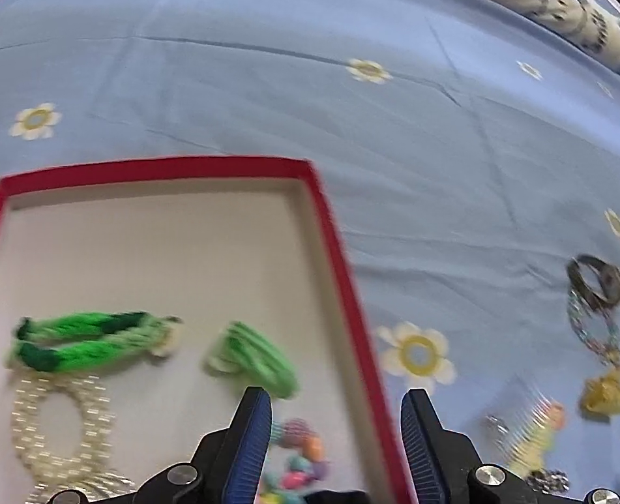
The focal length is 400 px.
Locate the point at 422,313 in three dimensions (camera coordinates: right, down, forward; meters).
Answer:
(0.070, 0.038, 0.242)

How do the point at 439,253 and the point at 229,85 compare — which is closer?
the point at 439,253

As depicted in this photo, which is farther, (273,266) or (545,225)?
(545,225)

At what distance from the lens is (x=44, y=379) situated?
15.9 cm

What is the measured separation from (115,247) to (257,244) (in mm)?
87

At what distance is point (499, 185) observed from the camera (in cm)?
33.5

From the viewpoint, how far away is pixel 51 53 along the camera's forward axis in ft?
1.040

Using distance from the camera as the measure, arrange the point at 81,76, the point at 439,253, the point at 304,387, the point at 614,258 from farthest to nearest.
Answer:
the point at 614,258 → the point at 81,76 → the point at 439,253 → the point at 304,387

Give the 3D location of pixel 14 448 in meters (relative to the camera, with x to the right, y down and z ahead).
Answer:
(-0.150, 0.090, 0.141)

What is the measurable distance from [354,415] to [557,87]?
0.630 metres

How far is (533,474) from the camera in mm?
189

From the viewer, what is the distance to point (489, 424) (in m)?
0.207

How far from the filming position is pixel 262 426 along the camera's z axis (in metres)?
0.104

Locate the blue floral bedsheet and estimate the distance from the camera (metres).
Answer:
[237, 84], 0.331 metres

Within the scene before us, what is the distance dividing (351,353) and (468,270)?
11.9 cm

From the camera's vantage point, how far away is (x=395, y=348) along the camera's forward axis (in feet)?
0.736

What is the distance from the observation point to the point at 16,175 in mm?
204

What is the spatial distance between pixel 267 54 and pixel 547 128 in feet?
1.144
